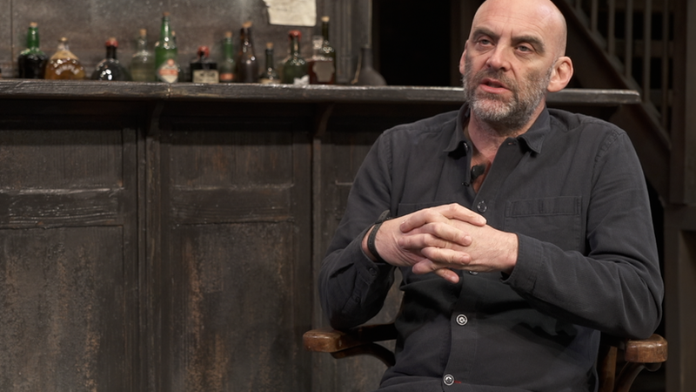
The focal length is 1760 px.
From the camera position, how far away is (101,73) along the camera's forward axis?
22.4ft

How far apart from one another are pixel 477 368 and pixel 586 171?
0.50 m

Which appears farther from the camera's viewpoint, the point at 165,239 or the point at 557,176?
the point at 165,239

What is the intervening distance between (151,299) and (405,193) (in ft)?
6.24

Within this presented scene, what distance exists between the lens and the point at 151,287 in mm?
5669

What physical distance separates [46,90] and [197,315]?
1.10 meters

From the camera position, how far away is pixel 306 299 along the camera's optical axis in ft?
20.1

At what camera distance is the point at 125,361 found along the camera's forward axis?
5.62 meters

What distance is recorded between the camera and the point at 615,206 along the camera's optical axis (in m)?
3.59

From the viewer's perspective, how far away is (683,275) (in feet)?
25.2

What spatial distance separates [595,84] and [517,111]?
4.90m

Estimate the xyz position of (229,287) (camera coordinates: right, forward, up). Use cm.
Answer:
(-40, 592, -31)

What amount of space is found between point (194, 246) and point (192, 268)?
75 mm

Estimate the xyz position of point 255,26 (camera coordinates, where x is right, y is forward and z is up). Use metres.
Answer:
(-0.39, 7.39, 0.71)

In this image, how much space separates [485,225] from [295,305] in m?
2.84

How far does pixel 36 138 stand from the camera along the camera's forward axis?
5399 millimetres

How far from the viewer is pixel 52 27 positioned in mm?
6862

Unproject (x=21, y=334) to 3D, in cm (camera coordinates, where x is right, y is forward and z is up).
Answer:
(-99, 536, -42)

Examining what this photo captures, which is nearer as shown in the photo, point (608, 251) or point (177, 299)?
point (608, 251)

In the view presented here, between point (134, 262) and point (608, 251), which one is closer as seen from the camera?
point (608, 251)

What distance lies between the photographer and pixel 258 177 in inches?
237
